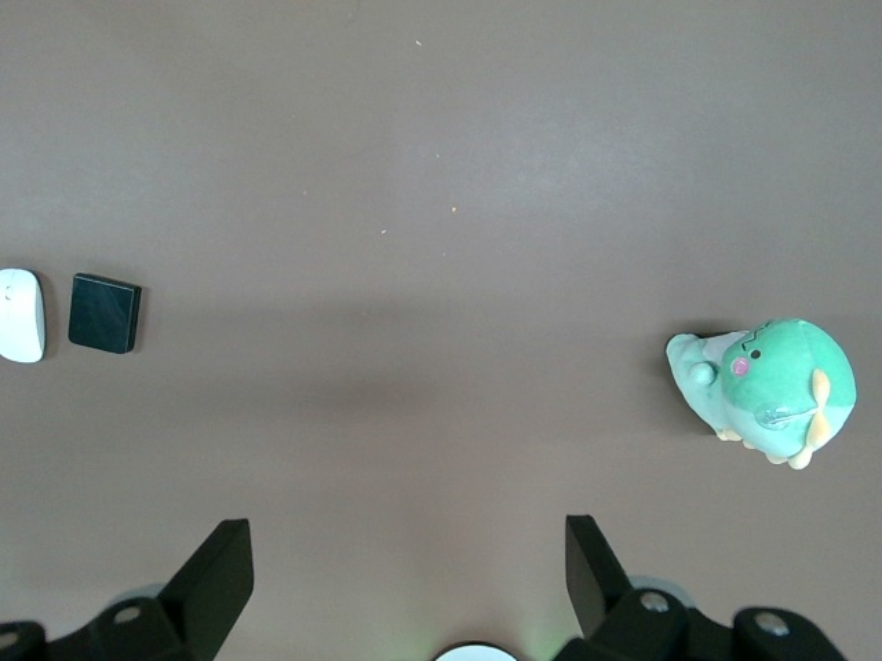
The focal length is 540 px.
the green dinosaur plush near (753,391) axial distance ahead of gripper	29.3 cm
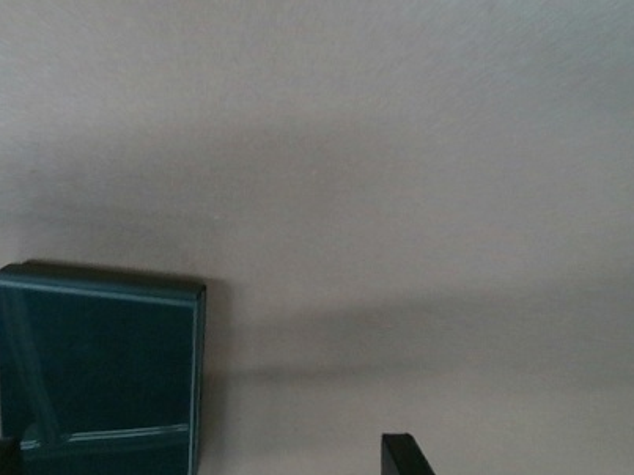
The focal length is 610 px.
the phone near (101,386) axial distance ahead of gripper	4.1 cm
